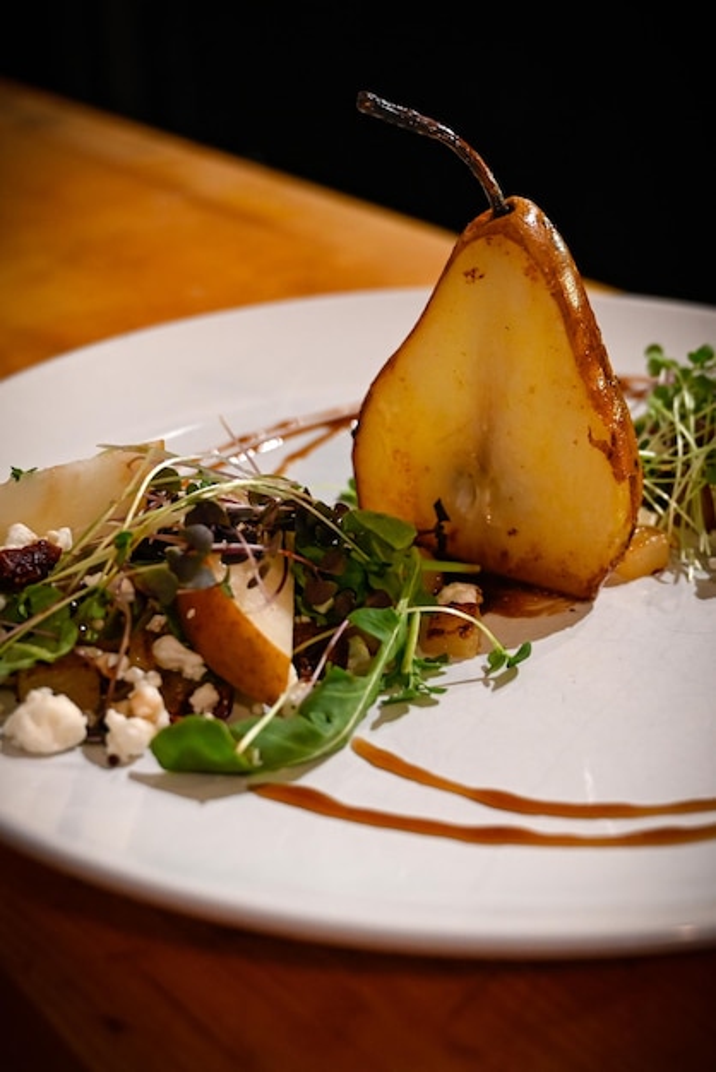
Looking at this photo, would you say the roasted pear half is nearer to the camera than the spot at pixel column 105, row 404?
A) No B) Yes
B
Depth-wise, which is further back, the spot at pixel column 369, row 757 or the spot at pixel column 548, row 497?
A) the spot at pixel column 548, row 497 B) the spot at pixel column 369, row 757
A
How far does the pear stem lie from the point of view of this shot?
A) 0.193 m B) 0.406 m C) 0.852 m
B
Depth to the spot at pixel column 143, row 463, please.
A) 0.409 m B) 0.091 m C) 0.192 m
A
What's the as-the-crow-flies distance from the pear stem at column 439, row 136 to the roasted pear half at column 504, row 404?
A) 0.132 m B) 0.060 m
B
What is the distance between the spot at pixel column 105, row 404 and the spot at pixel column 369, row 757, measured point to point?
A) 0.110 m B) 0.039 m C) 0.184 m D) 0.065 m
C
